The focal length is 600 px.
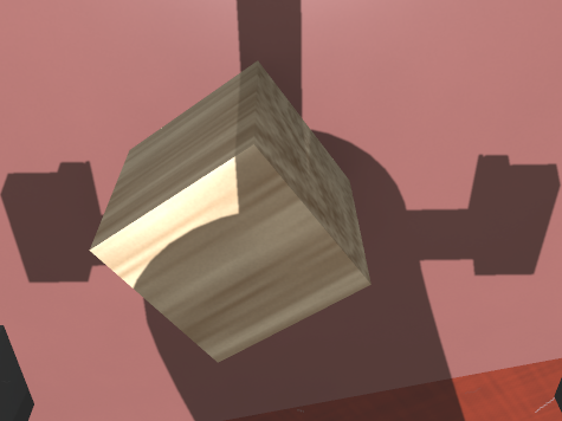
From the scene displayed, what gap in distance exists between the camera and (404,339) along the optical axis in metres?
0.219

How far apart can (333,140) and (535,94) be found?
57 mm

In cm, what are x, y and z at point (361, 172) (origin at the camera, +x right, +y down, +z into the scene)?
(2.4, -1.1, 17.8)

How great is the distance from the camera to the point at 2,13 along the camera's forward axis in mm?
150

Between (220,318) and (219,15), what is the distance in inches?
2.99

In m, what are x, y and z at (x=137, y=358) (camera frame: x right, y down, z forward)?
(-0.053, 0.055, 0.223)

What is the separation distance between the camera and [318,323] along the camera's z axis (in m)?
0.214

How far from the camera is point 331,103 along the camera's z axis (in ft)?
0.542

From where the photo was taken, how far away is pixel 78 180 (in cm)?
17.8

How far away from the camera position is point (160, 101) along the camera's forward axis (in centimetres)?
16.4

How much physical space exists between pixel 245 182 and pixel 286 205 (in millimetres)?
10

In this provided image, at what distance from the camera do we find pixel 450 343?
221 mm

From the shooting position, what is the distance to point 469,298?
20.8 cm
